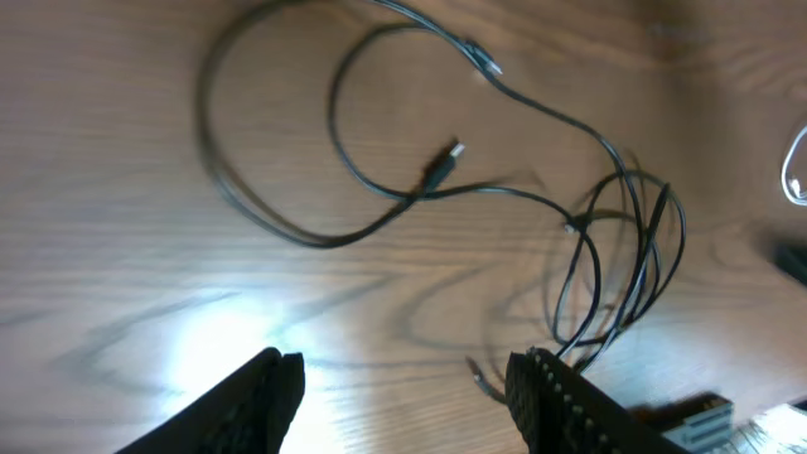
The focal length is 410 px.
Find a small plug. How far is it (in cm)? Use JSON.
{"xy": [441, 165], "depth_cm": 32.0}
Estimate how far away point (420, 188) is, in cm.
32.0
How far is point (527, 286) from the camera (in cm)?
37.9
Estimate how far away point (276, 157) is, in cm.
27.2
